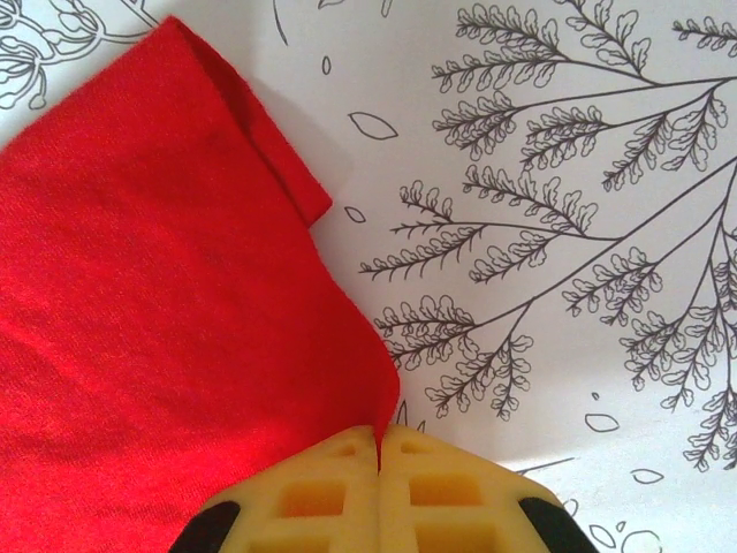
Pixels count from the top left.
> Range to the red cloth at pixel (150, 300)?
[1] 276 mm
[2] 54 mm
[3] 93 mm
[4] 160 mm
3
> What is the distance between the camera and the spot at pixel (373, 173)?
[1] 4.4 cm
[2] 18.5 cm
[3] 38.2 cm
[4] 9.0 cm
4
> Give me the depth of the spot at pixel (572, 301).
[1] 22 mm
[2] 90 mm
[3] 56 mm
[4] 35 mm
2
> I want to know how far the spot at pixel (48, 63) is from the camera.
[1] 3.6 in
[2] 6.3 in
1
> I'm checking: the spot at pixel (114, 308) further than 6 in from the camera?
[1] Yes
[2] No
2
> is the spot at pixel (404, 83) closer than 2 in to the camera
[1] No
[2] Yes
1
